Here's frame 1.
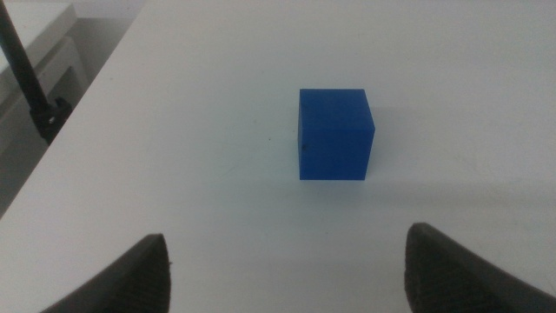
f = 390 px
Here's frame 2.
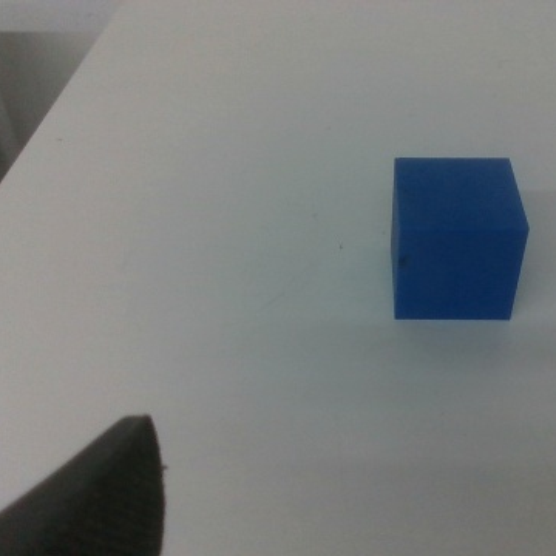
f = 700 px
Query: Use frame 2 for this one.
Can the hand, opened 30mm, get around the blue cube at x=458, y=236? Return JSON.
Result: {"estimate": false}
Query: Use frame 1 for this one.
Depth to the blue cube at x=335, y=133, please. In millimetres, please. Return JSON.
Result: {"estimate_mm": 257}
